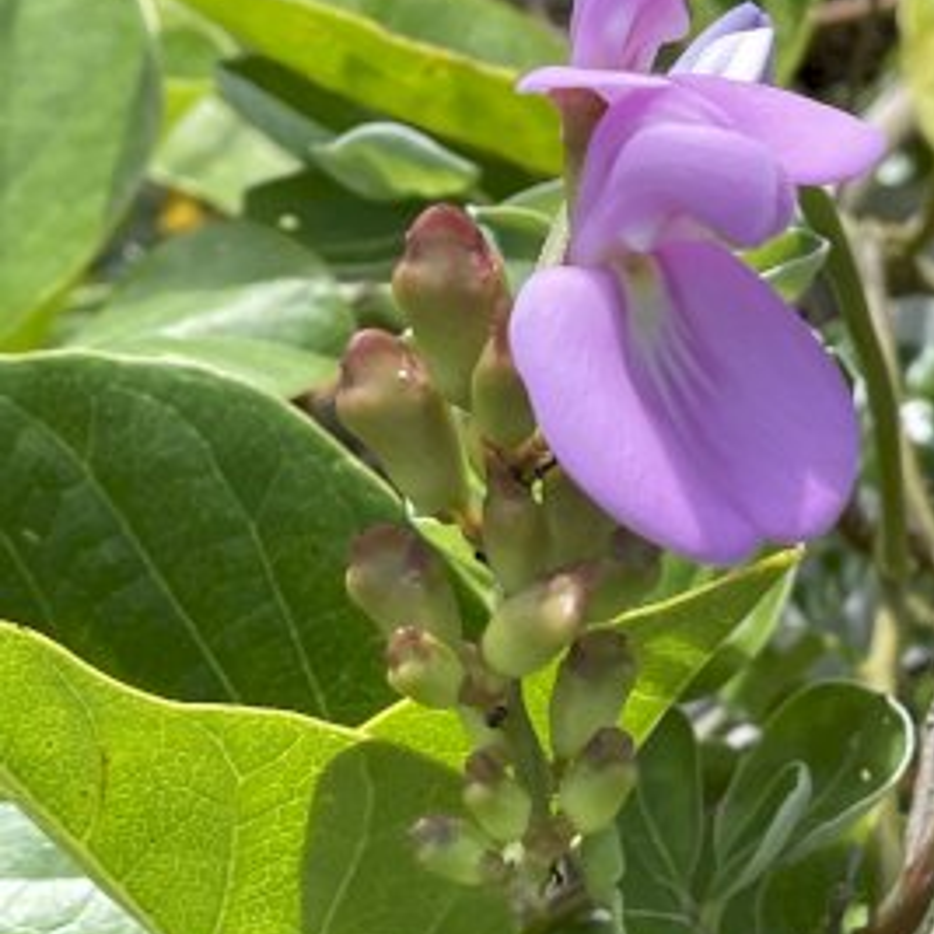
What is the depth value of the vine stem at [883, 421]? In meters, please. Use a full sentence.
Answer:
Along the camera's viewing axis, the vine stem at [883, 421] is 0.305 m out.
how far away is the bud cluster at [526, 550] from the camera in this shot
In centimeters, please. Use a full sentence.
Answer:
The z-distance from the camera to the bud cluster at [526, 550] is 23.3 cm.
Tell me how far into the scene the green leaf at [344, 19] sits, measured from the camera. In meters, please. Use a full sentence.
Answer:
From the lens, the green leaf at [344, 19] is about 0.331 m away.
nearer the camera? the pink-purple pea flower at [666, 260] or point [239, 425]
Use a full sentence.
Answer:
Depth-wise, of the pink-purple pea flower at [666, 260] and point [239, 425], the nearer is the pink-purple pea flower at [666, 260].
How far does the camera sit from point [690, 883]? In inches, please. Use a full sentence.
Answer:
From the lens, point [690, 883] is about 11.3 in away.
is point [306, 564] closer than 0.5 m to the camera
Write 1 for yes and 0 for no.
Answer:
1
